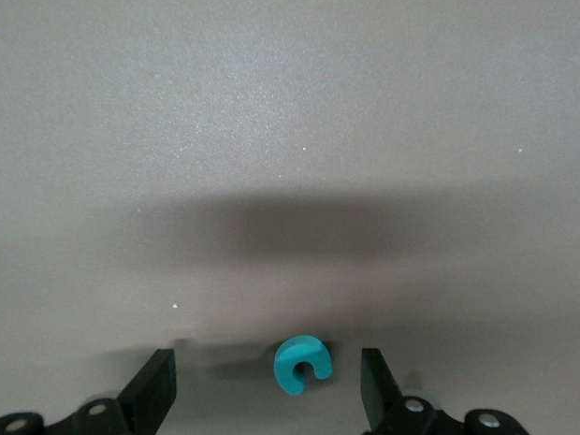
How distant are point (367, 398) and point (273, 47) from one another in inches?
5.52

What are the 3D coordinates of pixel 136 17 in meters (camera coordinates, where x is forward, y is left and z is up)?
(0.138, 0.059, 0.076)

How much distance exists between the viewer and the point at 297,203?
0.151m

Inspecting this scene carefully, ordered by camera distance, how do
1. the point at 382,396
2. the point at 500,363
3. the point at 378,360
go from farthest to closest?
the point at 500,363 > the point at 378,360 > the point at 382,396

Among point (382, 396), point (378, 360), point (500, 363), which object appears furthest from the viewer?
point (500, 363)

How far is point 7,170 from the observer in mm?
145

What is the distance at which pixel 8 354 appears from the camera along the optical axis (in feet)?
0.511

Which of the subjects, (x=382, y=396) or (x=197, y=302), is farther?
(x=197, y=302)

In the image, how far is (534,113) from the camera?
0.149 metres

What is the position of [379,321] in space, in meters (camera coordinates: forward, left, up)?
(0.160, -0.040, -0.046)

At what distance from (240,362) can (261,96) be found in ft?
0.375

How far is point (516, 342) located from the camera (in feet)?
0.540

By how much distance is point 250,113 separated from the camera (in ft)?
0.476

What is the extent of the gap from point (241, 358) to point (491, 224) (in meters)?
0.124

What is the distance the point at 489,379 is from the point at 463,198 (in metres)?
0.087

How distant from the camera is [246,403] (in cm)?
16.4

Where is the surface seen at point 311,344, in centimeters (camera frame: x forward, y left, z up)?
(15.4, -0.9, -5.5)

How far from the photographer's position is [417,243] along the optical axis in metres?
0.156

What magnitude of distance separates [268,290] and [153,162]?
7.1 centimetres

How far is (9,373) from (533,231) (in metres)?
0.238

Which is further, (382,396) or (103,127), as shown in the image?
(103,127)

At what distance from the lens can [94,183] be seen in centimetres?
14.7

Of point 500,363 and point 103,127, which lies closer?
point 103,127
